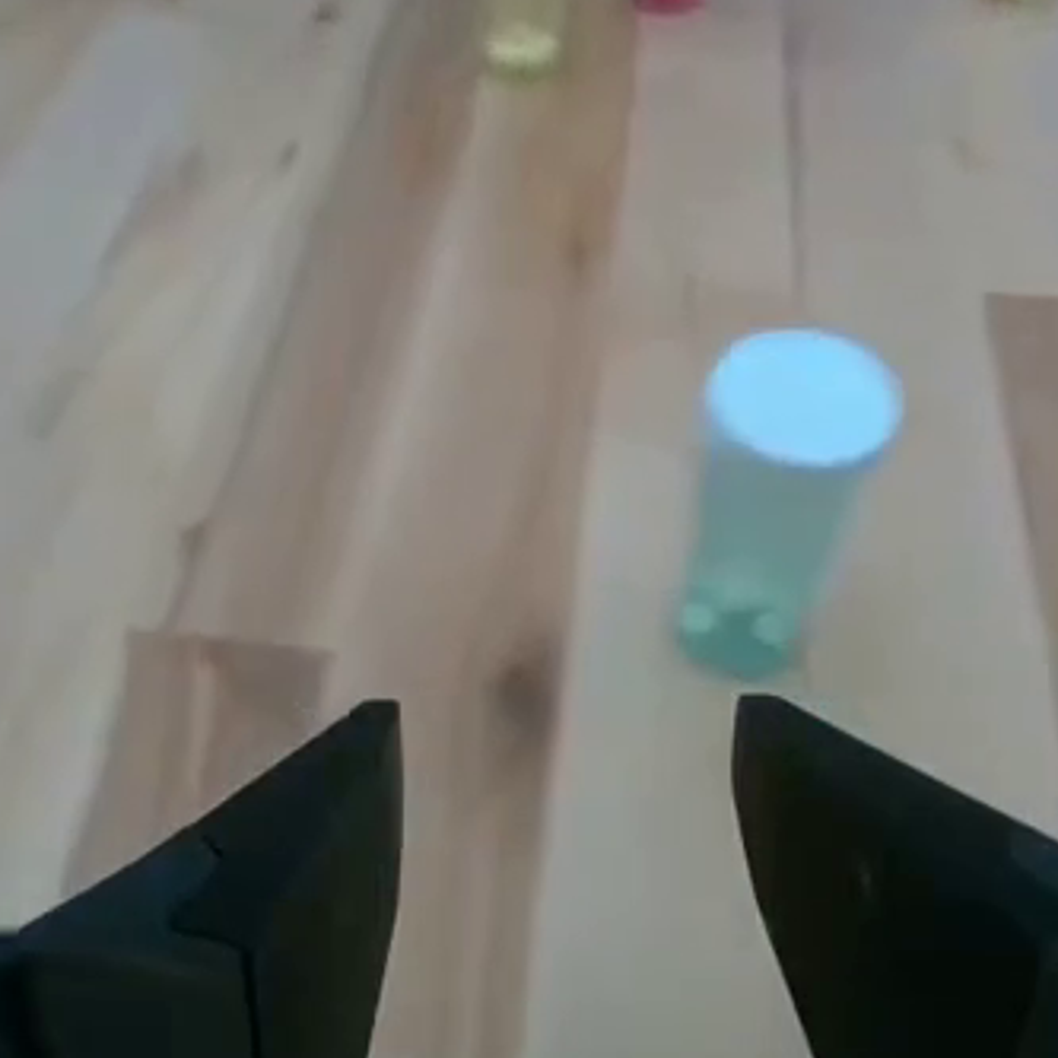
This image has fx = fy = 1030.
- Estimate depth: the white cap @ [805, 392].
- 0.155 m
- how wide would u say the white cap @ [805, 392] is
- 0.029 m
